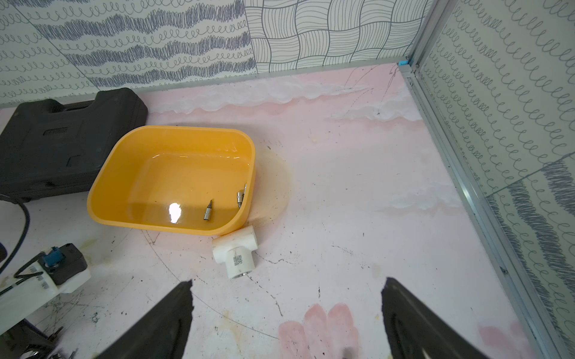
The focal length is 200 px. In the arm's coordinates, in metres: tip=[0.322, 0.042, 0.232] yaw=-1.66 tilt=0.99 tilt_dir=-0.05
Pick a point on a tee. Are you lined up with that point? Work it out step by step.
Tee: pixel (237, 251)
Where the gripper would land if it went straight down: (294, 297)
Error right in the image ≈ -0.079 m
Error up in the image ≈ 0.049 m
Image right, in the arm's axes = (cos(yaw), sin(yaw)) = (cos(-1.66), sin(-1.66)) = (-0.089, -0.996)
Image up, in the arm's axes = (-sin(yaw), cos(yaw)) = (0.996, -0.089)
Move = error right × image right + error up × image up = -0.079 × (-0.089, -0.996) + 0.049 × (0.996, -0.089) = (0.056, 0.074) m
Target = tip + move = (0.322, 0.042) + (0.056, 0.074) = (0.378, 0.116) m
Length of the move = √(0.056² + 0.074²) = 0.093 m
Lined up (within 0.02 m)? 0.093 ≥ 0.02, so no
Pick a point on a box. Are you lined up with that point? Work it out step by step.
Box: pixel (174, 173)
Where the gripper would land if it went straight down: (294, 297)
Error right in the image ≈ -0.224 m
Error up in the image ≈ 0.185 m
Image right, in the arm's axes = (cos(yaw), sin(yaw)) = (cos(-1.66), sin(-1.66)) = (-0.089, -0.996)
Image up, in the arm's axes = (-sin(yaw), cos(yaw)) = (0.996, -0.089)
Move = error right × image right + error up × image up = -0.224 × (-0.089, -0.996) + 0.185 × (0.996, -0.089) = (0.204, 0.207) m
Target = tip + move = (0.322, 0.042) + (0.204, 0.207) = (0.526, 0.249) m
Length of the move = √(0.204² + 0.207²) = 0.291 m
Lined up (within 0.02 m)? 0.291 ≥ 0.02, so no
